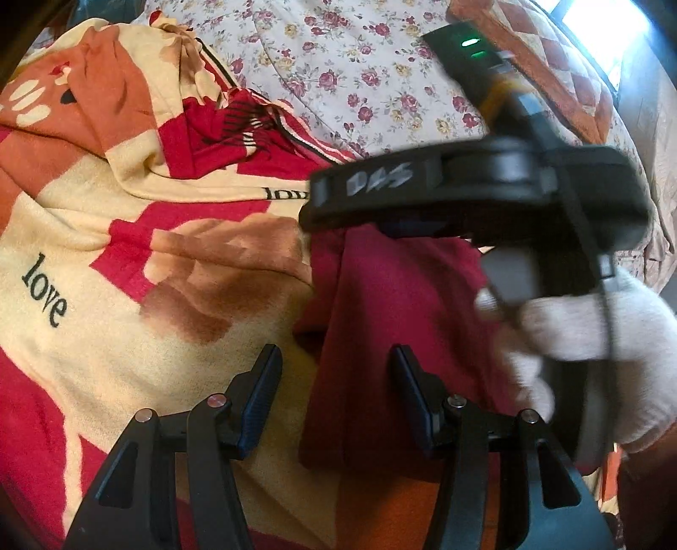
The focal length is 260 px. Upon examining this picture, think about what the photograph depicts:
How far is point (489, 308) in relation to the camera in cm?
9.4

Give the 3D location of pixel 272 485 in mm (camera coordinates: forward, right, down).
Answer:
(76, -25, 78)

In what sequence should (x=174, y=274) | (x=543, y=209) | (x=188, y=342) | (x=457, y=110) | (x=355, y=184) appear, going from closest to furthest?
1. (x=543, y=209)
2. (x=355, y=184)
3. (x=188, y=342)
4. (x=174, y=274)
5. (x=457, y=110)

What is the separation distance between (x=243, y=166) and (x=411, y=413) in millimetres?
251

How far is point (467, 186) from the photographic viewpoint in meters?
0.061

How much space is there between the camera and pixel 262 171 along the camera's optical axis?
23.8 cm

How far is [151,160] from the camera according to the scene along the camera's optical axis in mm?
160

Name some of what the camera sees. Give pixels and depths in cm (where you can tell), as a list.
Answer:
- orange patterned cushion (562, 71)
- floral quilt (360, 63): 25.9 cm
- folded maroon garment (393, 321): 14.0 cm

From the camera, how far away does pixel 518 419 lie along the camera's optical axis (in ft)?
0.203

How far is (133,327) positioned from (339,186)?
0.117 m

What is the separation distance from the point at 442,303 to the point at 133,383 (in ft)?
0.596

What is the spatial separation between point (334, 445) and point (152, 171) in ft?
0.789

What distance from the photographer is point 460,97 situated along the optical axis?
274mm

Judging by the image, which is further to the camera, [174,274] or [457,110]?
[457,110]

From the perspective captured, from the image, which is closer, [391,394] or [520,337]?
[520,337]

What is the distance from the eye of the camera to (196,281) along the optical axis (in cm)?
13.1

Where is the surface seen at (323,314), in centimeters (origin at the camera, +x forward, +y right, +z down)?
(13.5, -0.8, 1.6)

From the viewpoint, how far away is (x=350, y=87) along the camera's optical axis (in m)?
0.268
